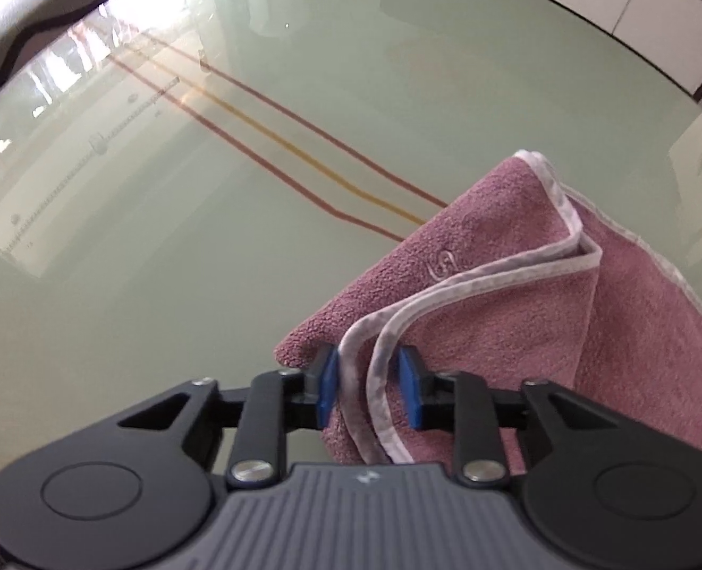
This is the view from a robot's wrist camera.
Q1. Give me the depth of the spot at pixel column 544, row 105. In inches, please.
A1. 8.8 inches.

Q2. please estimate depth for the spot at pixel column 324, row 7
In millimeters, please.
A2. 259 millimeters.

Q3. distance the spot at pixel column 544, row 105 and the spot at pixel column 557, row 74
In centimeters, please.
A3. 4.7 centimeters.

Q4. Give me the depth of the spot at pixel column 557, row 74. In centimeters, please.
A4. 23.8 centimeters.

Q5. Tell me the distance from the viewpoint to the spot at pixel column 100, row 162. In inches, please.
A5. 8.3 inches.

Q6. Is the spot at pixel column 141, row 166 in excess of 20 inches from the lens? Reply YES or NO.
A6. NO.

